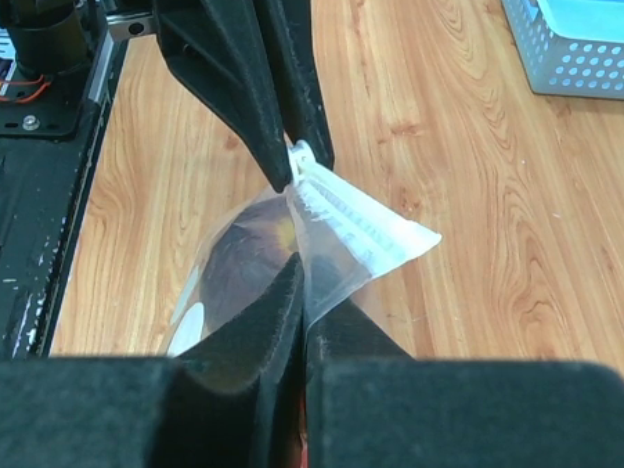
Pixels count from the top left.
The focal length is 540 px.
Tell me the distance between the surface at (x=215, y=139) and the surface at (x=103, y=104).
11.7cm.

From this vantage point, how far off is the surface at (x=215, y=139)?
50.0cm.

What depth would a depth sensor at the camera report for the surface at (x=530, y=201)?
48.9cm.

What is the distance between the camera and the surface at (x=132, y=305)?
40.6cm.

